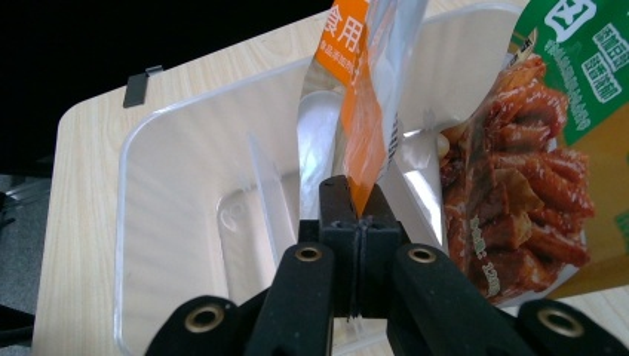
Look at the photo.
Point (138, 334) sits 13.5 cm from the camera.
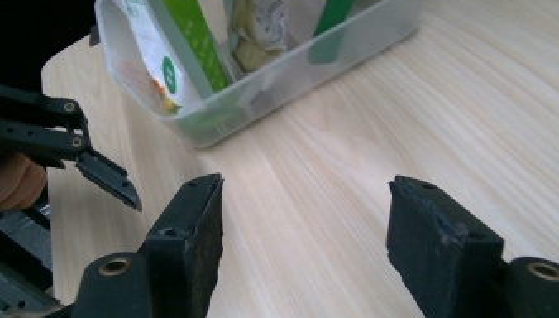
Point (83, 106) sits 38.6 cm from the camera.
